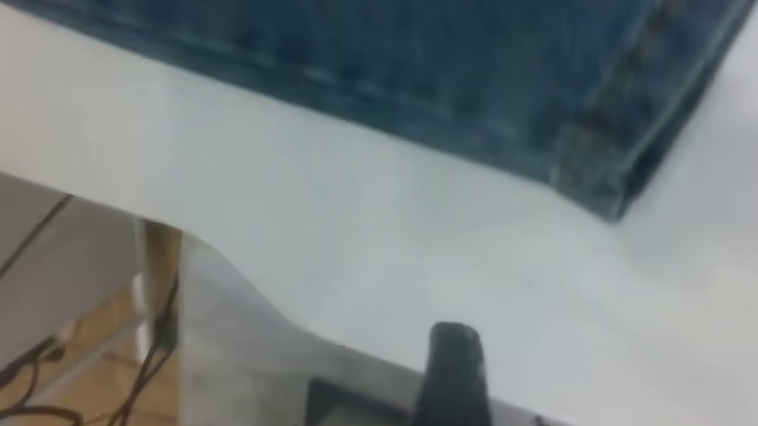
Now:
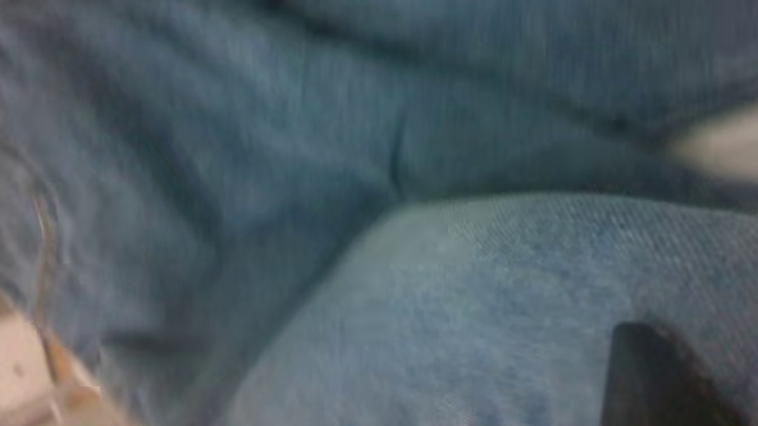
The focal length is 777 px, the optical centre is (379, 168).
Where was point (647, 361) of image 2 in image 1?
on the gripper
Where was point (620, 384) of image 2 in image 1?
on the gripper
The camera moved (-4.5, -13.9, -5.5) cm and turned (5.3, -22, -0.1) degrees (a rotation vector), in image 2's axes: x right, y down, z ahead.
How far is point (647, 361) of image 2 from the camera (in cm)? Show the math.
In image 1: it moves with the camera, so can't triangulate
Estimated depth ≈ 10.8 cm
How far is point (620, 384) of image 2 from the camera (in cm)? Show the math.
In image 1: it moves with the camera, so can't triangulate
Estimated depth ≈ 10.5 cm
